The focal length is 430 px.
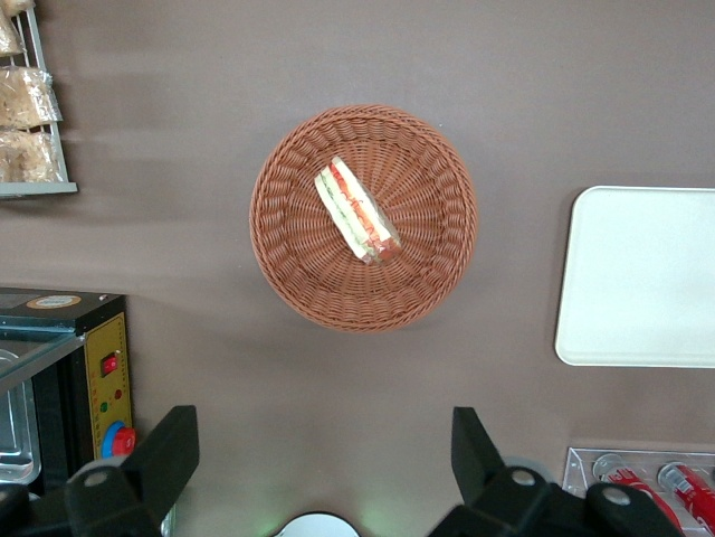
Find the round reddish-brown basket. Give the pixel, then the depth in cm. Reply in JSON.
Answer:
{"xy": [293, 263], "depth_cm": 60.8}

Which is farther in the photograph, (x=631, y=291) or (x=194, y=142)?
(x=631, y=291)

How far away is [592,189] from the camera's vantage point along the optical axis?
59.6 centimetres

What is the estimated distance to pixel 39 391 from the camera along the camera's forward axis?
1.743 feet

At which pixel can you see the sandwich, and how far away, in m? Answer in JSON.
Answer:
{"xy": [355, 212], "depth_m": 0.509}

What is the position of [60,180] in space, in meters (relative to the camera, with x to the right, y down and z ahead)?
(-0.399, -0.125, 0.573)

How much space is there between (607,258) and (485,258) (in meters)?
0.175

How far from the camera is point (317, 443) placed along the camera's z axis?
27.23 inches

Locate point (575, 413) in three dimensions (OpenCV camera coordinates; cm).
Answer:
(33.9, 21.8, 67.7)

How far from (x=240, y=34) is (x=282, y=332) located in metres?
0.412

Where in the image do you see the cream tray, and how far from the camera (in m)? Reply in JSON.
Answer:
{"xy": [644, 275], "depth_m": 0.626}

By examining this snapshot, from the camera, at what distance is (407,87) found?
57.4cm

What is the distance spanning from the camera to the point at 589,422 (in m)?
0.681

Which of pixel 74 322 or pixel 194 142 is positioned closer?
pixel 74 322

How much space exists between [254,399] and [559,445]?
49.1cm

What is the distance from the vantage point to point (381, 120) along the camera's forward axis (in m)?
0.530

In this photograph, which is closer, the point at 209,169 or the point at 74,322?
the point at 74,322

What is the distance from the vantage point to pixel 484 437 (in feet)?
0.409

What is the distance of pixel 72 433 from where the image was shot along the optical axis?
0.549 metres

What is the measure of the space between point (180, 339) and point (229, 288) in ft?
0.373
